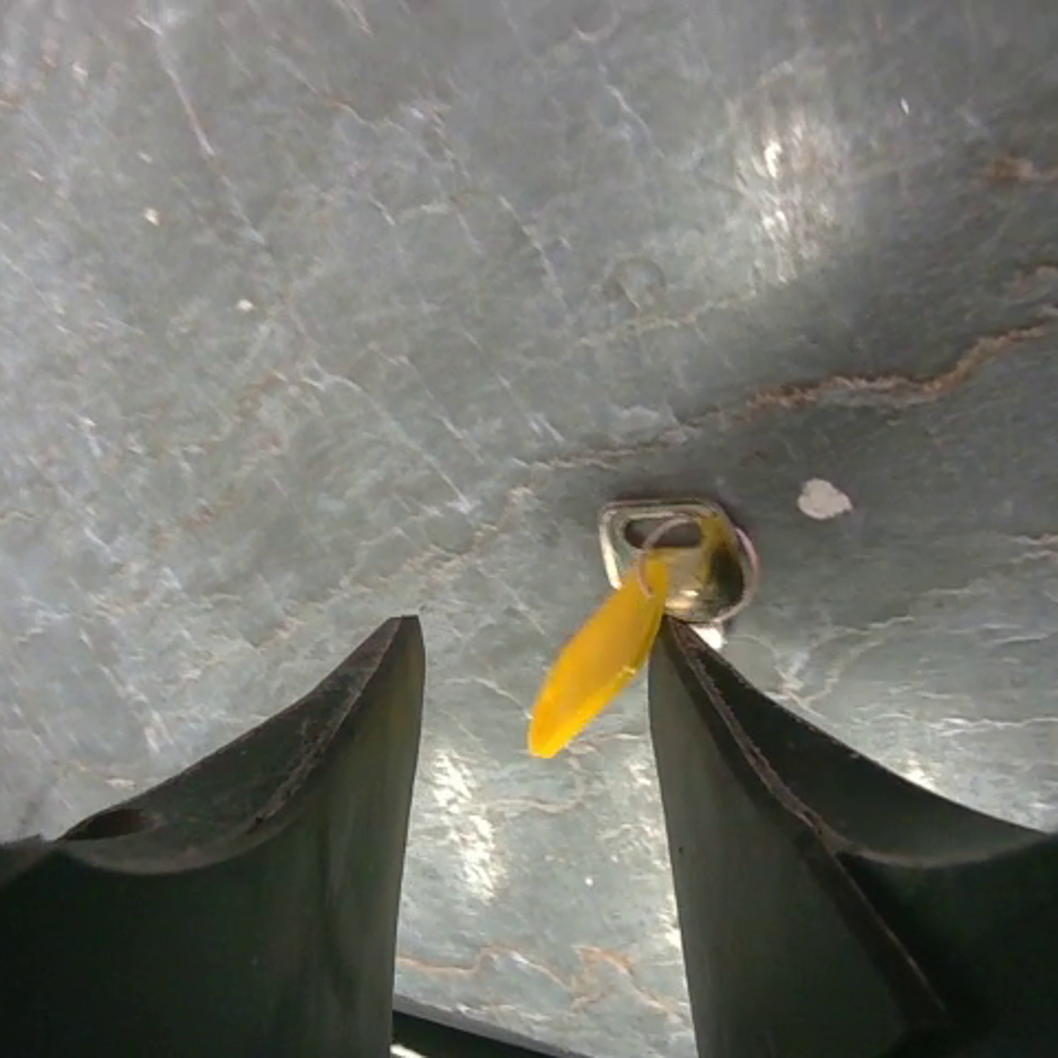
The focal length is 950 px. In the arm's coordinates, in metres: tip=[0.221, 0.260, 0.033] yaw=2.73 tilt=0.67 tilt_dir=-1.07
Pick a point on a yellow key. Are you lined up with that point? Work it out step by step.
Yellow key: at (607, 651)
Spot straight below the gripper: (601, 580)
Error right in the picture ≈ 0.008 m
Error up in the picture ≈ -0.005 m
Picture right, in the arm's axes = (cos(yaw), sin(yaw)) = (cos(2.73), sin(2.73)) = (-0.916, 0.400)
Picture up, in the arm's axes = (-sin(yaw), cos(yaw)) = (-0.400, -0.916)
Move = error right × picture right + error up × picture up = 0.008 × (-0.916, 0.400) + (-0.005) × (-0.400, -0.916) = (-0.005, 0.008) m
Goal = tip + move = (0.221, 0.260) + (-0.005, 0.008) = (0.216, 0.268) m
Distance to move = √((-0.005)² + 0.008²) = 0.009 m
Lined up (within 0.02 m)? 0.009 < 0.02, so yes
